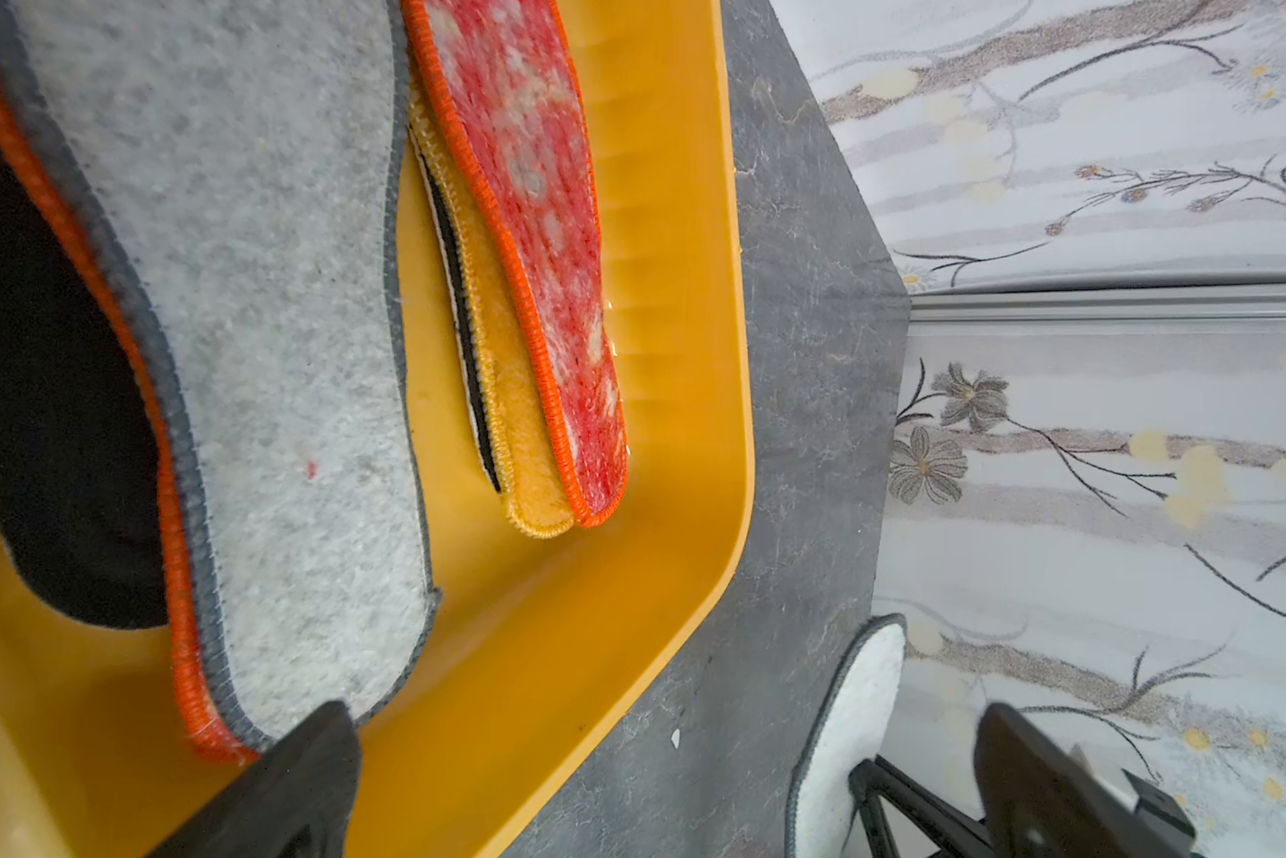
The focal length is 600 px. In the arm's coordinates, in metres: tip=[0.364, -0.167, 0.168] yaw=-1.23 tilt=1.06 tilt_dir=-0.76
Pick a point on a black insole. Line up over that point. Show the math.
Black insole: pixel (63, 428)
Spot straight below the gripper: (305, 592)
Gap right in the picture ≈ -0.036 m
Gap up in the picture ≈ 0.041 m
Picture right, in the arm's axes = (cos(yaw), sin(yaw)) = (cos(-1.23), sin(-1.23)) = (0.334, -0.942)
Picture up, in the arm's axes = (-sin(yaw), cos(yaw)) = (0.942, 0.334)
Move = gap right × picture right + gap up × picture up = -0.036 × (0.334, -0.942) + 0.041 × (0.942, 0.334) = (0.027, 0.048) m
Goal = tip + move = (0.364, -0.167) + (0.027, 0.048) = (0.391, -0.119) m
Distance to move = √(0.027² + 0.048²) = 0.055 m
Lined up before the move (within 0.02 m)? 0.055 ≥ 0.02, so no
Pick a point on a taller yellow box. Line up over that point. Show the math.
Taller yellow box: pixel (643, 573)
Spot straight below the gripper: (305, 592)
Gap right in the picture ≈ 0.144 m
Gap up in the picture ≈ -0.035 m (as if seen from straight overhead; perspective puts the point's pixel above the landing spot)
Picture right, in the arm's axes = (cos(yaw), sin(yaw)) = (cos(-1.23), sin(-1.23)) = (0.334, -0.942)
Picture up, in the arm's axes = (-sin(yaw), cos(yaw)) = (0.942, 0.334)
Move = gap right × picture right + gap up × picture up = 0.144 × (0.334, -0.942) + (-0.035) × (0.942, 0.334) = (0.015, -0.147) m
Goal = tip + move = (0.364, -0.167) + (0.015, -0.147) = (0.379, -0.314) m
Distance to move = √(0.015² + (-0.147)²) = 0.148 m
Lined up before the move (within 0.02 m)? 0.148 ≥ 0.02, so no
